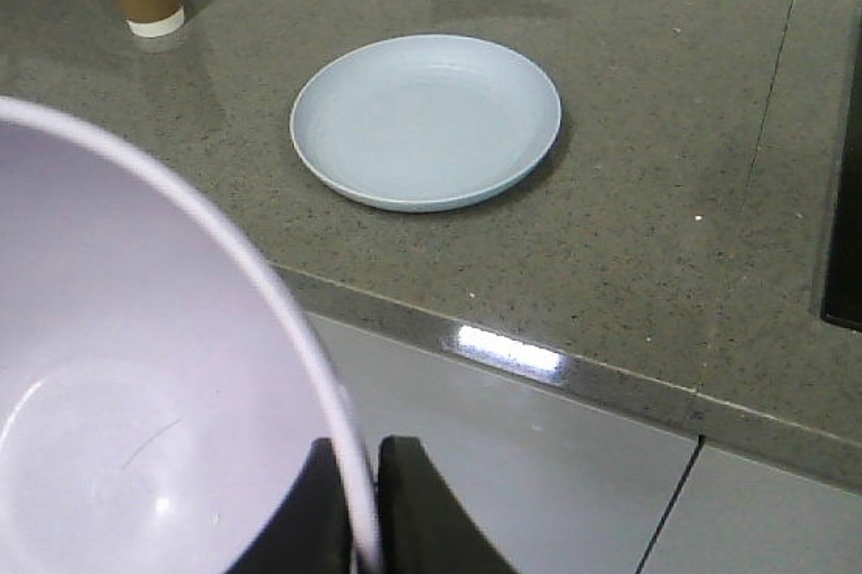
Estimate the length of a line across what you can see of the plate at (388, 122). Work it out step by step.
Actual size ≈ 21.8 cm
Edges: (291, 122), (559, 122)
Apparent size = 559 − 291 = 268 px
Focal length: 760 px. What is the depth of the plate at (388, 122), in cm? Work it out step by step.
Depth = focal length × actual size ÷ apparent size = 760 × 21.8 ÷ 268 = 61.8 cm
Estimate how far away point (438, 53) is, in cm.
69.8
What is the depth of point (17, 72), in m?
0.778
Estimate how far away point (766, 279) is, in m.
0.525
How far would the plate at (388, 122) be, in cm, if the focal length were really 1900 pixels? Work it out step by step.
Depth = focal length × actual size ÷ apparent size = 1900 × 21.8 ÷ 268 = 154.6 cm
